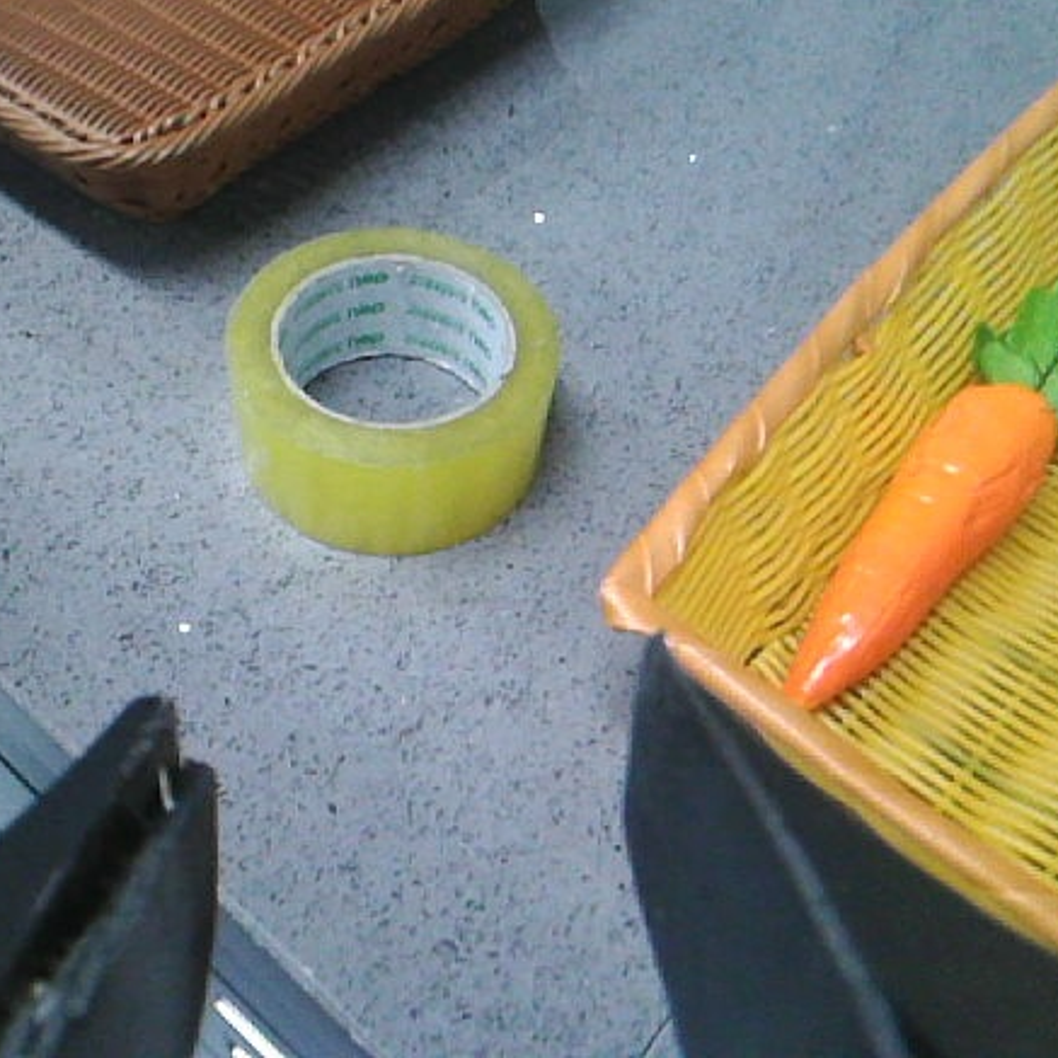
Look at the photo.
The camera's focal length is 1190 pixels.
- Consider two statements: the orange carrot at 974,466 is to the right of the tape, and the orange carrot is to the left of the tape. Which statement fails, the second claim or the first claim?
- The second claim
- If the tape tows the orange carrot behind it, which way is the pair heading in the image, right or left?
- Left
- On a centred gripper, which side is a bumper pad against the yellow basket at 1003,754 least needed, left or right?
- Left
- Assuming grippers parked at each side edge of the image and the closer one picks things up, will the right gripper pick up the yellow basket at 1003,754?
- Yes
